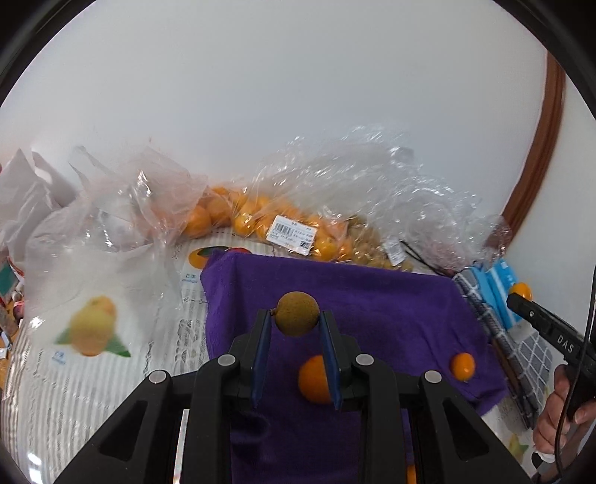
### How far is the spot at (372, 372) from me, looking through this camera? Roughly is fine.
Estimated at 7 centimeters.

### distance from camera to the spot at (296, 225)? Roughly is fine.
That's 30 centimeters.

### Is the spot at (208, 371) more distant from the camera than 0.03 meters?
yes

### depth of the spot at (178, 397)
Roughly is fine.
Approximately 6 centimeters.

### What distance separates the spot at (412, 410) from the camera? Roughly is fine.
Estimated at 6 centimeters.

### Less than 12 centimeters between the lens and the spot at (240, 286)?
no

